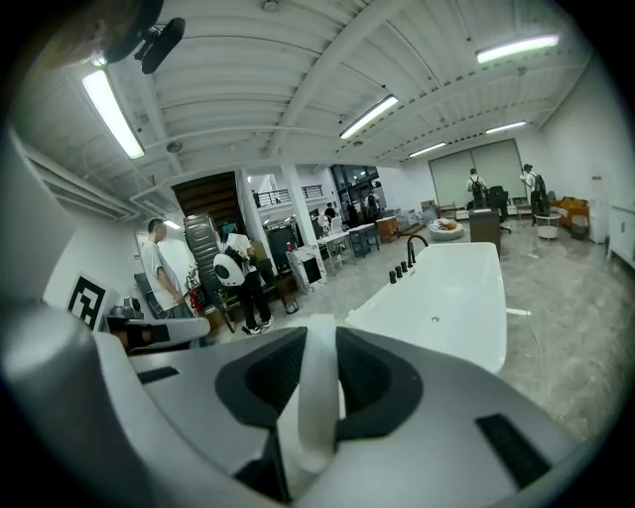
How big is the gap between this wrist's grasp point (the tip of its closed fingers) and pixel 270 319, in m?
2.17

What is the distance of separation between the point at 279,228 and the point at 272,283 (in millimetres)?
1162

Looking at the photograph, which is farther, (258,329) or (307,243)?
(307,243)

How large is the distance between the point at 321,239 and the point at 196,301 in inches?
113.22

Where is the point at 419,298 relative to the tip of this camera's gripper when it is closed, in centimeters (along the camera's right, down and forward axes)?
(86.0, 31.0, 103.9)

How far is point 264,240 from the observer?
2812 millimetres

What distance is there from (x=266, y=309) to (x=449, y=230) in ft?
13.81

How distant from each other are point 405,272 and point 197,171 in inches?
129.54

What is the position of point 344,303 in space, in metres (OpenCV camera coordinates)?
(0.330, 0.650, 2.020)

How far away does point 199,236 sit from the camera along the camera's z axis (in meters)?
2.24

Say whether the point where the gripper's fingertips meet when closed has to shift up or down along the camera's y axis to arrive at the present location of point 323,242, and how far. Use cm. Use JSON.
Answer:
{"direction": "up", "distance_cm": 34.1}

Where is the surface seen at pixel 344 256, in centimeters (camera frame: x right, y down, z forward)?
(56.0, 0.2, 350.0)

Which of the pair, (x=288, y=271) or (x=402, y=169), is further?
(x=402, y=169)

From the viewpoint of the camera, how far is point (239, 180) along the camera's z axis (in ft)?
9.01

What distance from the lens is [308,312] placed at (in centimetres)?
207.2

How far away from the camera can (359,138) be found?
297.4 cm

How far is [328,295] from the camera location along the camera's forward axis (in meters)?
2.38

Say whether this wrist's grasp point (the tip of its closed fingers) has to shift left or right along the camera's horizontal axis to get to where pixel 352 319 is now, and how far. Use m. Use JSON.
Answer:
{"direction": "right", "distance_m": 0.182}

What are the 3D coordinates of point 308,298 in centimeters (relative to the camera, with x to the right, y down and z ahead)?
(-22.0, 70.9, 248.6)

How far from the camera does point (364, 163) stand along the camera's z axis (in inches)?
162.78

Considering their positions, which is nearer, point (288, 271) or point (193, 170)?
point (193, 170)

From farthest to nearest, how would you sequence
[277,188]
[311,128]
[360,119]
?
[277,188], [311,128], [360,119]

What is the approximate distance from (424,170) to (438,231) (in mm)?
2853

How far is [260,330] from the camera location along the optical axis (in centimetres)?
184.9

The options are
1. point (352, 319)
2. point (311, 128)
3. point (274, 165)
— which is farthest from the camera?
point (274, 165)

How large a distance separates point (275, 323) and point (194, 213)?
305.4 cm

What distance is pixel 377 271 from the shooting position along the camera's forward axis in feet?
8.85
